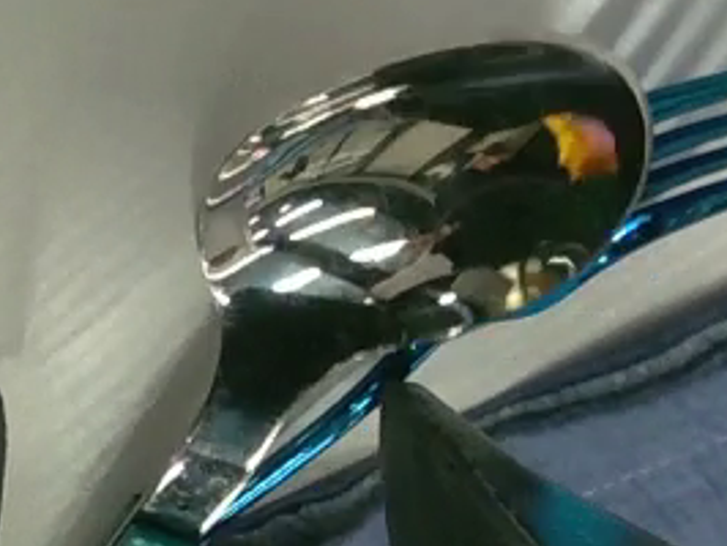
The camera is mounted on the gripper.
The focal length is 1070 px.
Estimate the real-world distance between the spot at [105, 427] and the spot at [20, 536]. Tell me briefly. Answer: Approximately 3.3 centimeters.
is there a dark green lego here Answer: No.
